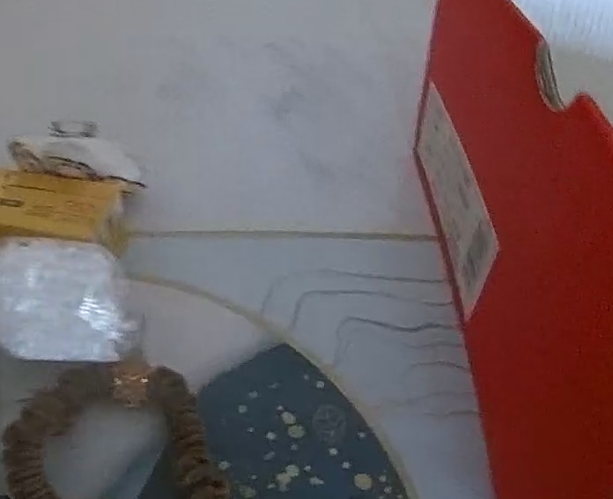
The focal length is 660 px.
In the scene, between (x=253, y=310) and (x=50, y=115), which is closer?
(x=253, y=310)

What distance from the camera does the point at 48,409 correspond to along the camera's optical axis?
17.9 centimetres

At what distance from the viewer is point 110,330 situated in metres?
0.185

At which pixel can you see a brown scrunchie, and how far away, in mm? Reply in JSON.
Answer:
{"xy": [110, 459], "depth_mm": 184}

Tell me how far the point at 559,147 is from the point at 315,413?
11.0 cm

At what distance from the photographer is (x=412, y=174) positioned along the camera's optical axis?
0.983 ft

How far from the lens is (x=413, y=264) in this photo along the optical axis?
0.258 m

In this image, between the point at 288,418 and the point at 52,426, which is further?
the point at 288,418

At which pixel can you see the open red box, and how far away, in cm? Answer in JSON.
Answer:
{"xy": [550, 195], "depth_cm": 16.9}

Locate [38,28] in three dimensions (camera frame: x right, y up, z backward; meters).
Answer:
(-0.166, 0.149, -0.385)

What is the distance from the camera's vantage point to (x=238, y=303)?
9.20 inches

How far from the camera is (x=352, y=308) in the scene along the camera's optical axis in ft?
0.781

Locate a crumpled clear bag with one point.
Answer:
[48, 309]

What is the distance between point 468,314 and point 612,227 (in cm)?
9.6

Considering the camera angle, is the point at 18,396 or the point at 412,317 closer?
the point at 18,396

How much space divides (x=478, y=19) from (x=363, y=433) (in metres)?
0.145

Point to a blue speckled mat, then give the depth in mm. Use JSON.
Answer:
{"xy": [286, 459], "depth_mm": 191}

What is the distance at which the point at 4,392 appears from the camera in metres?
0.197

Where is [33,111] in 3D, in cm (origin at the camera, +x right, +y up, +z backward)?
(-13.8, 7.5, -31.5)

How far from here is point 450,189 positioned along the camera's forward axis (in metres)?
0.253

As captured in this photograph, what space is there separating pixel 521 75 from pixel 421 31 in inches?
9.73
